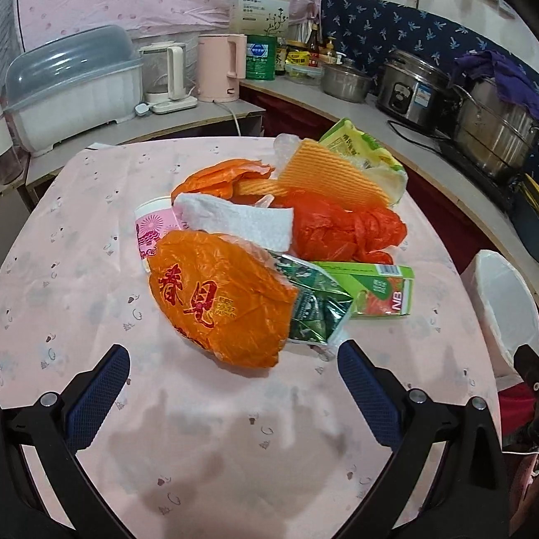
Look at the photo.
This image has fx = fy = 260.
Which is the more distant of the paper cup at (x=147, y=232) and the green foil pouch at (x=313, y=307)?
The paper cup.
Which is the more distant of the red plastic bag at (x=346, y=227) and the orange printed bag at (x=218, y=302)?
The red plastic bag.
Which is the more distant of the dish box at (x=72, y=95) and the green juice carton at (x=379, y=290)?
The dish box.
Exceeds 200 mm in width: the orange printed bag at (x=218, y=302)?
No.
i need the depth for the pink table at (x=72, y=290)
Approx. 247 mm.
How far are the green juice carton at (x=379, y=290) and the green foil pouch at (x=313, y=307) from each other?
Approx. 89 mm.
